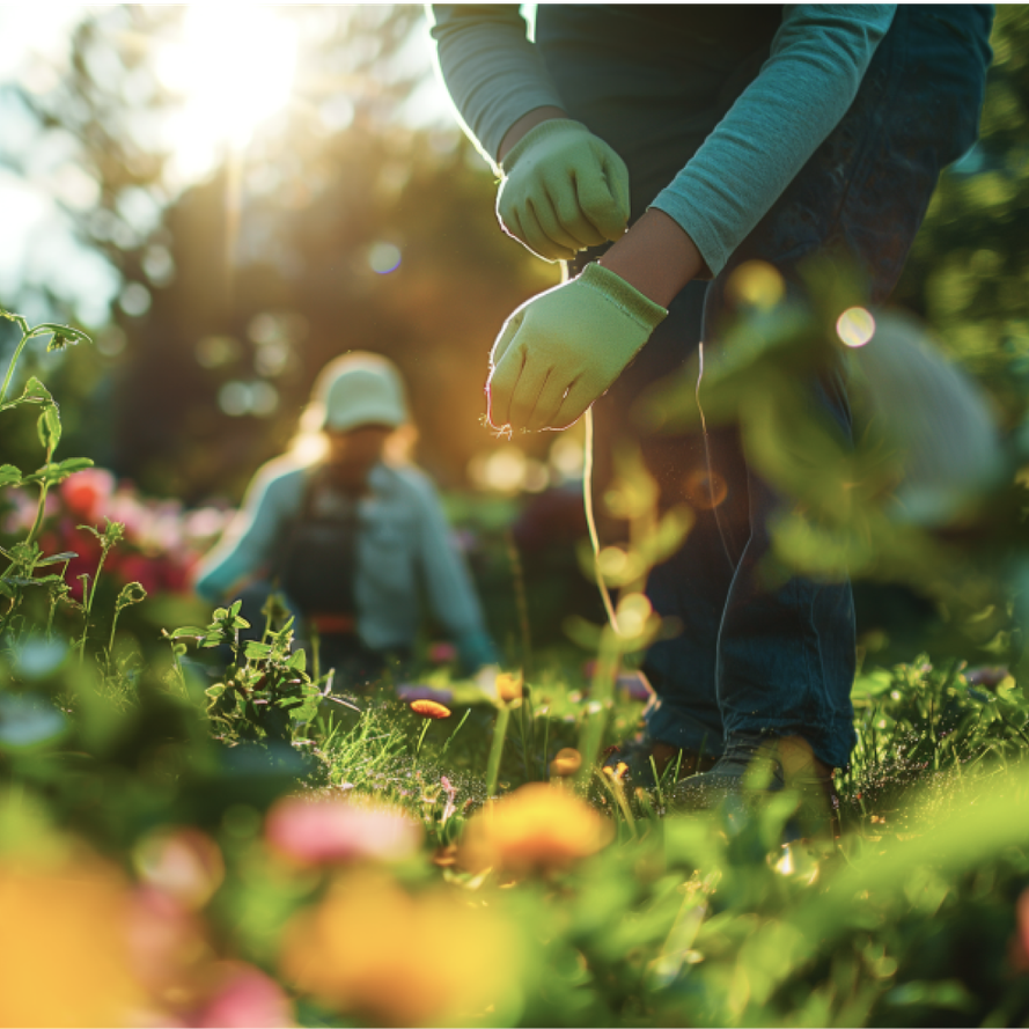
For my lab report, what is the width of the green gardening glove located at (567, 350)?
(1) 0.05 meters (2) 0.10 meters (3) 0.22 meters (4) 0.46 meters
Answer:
2
